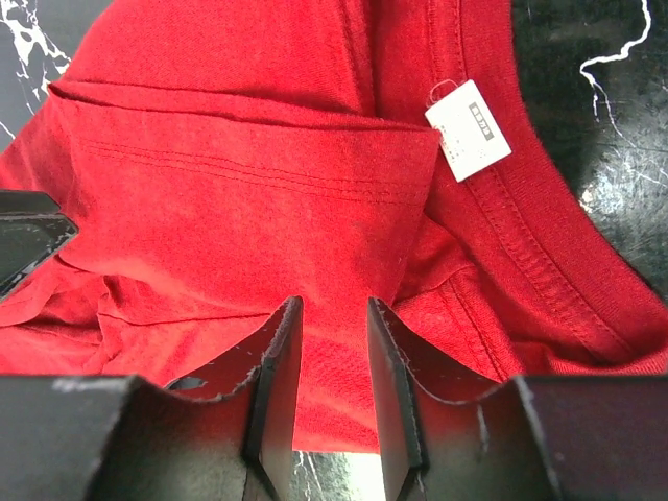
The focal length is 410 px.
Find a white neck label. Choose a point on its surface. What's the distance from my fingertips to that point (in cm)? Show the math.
Where the fingertips would meet: at (333, 308), depth ≈ 14.9 cm
White neck label: at (474, 143), depth ≈ 12.9 cm
Forward = object depth − fingertip depth = 12.9 − 14.9 = -2.0 cm
Right of the fingertips ≈ 4.5 cm
Down from the fingertips ≈ -5.5 cm
Straight-line distance = √(forward² + right² + down²) = √((-2.0)² + 4.5² + (-5.5)²) = 7.4 cm
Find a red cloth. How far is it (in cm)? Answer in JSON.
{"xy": [242, 159], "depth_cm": 16.6}
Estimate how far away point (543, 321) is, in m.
0.144
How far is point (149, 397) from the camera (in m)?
0.039
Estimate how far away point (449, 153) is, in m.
0.135
